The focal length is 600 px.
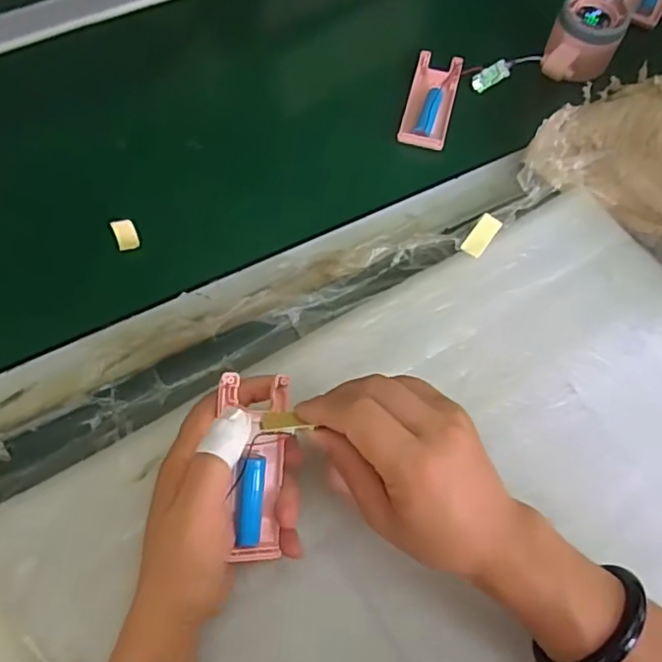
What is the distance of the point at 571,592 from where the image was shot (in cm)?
29.0

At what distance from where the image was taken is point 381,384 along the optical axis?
0.298 meters

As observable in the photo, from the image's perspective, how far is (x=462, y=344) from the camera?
42.2 cm

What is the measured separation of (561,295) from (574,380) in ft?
0.214

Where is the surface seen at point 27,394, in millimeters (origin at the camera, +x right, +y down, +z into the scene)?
(-205, 43, 407)

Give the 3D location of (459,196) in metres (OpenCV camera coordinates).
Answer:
(0.104, -0.107, 0.485)

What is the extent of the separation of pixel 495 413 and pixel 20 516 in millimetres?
312

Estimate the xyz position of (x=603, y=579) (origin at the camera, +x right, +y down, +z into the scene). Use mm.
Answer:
(140, 128, 301)

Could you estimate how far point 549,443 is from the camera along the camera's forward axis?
39.8cm

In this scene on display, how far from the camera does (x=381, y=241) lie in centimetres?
46.8

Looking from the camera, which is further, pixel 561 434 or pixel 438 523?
pixel 561 434

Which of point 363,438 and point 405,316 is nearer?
point 363,438

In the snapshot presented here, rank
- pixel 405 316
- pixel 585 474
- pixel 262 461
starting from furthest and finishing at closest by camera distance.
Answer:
pixel 405 316, pixel 585 474, pixel 262 461

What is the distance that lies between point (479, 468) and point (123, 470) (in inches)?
9.03

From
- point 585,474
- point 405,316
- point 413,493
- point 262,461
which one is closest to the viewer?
point 413,493

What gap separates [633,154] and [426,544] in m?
0.330

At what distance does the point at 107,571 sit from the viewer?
359 mm

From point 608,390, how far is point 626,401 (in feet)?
0.044

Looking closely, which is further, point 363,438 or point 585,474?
point 585,474

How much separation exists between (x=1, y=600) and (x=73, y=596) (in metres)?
0.040

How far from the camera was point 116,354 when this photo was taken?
41.6cm

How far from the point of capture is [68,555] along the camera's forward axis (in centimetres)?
36.1

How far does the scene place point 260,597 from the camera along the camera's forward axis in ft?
1.167
